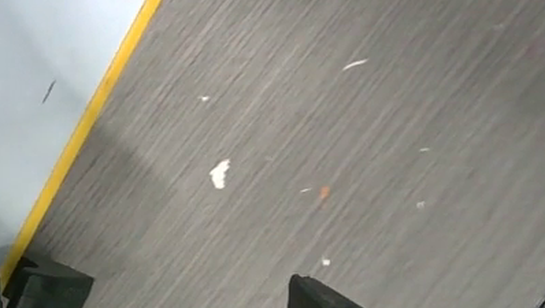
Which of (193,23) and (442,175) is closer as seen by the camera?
(193,23)

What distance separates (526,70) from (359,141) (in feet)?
0.289

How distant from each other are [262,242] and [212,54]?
0.072 metres

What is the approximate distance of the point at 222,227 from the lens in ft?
0.696

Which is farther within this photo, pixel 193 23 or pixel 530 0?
pixel 530 0

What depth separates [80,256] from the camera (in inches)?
7.27

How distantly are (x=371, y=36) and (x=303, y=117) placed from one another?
0.039 metres

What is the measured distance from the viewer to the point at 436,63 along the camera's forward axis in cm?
25.1

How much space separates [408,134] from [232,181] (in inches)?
3.13

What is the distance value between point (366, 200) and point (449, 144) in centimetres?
4.5

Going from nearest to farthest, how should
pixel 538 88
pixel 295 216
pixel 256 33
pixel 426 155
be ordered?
1. pixel 256 33
2. pixel 295 216
3. pixel 426 155
4. pixel 538 88

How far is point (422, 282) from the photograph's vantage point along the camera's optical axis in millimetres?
273

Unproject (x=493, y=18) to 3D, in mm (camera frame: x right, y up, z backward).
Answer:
(85, 52, -262)

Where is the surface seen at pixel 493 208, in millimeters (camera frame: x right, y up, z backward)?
(96, -26, -288)

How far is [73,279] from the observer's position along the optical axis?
0.154 meters

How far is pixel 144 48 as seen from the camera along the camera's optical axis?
184 millimetres

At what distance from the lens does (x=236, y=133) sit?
0.208 m

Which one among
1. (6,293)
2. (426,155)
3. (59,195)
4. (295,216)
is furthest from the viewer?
(426,155)

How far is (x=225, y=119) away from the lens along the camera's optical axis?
0.205 meters

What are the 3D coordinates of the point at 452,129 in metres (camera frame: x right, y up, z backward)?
(0.071, 0.009, -0.263)

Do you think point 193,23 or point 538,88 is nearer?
point 193,23

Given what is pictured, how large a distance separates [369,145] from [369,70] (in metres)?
0.029

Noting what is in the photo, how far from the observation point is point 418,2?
24.0cm
